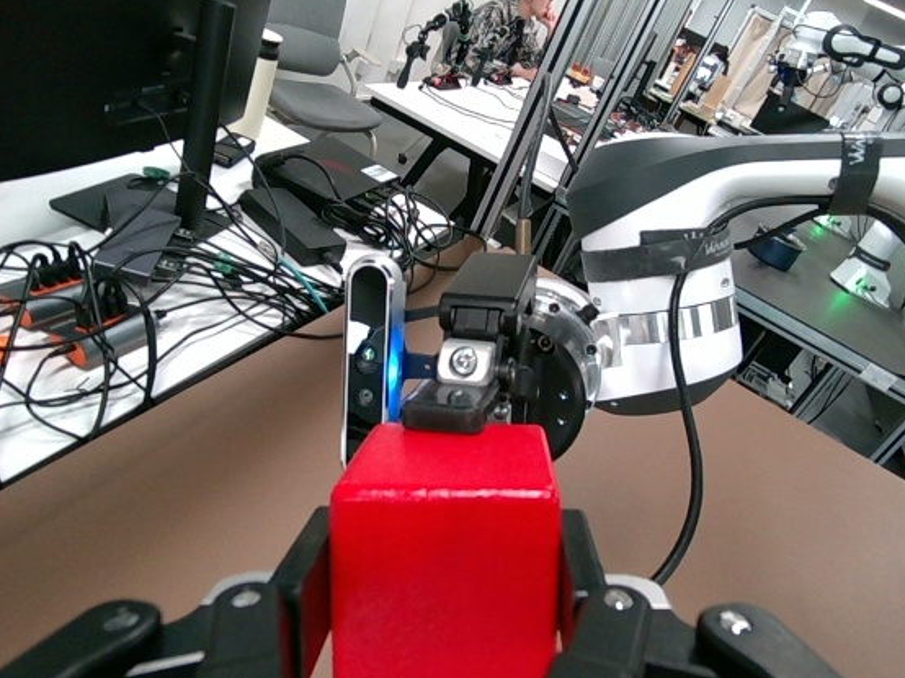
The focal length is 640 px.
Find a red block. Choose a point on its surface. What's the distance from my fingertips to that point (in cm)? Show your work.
Where the fingertips would meet: pixel (448, 542), depth ≈ 16.4 cm
Red block: pixel (445, 520), depth ≈ 13.2 cm
Ahead = object depth − fingertip depth = 13.2 − 16.4 = -3.2 cm
Right of the fingertips ≈ 0.1 cm
Down from the fingertips ≈ -1.7 cm
Total distance = √(ahead² + right² + down²) = √((-3.2)² + 0.1² + (-1.7)²) = 3.6 cm
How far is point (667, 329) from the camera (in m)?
0.38
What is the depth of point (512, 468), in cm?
14.5
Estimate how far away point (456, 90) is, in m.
2.64
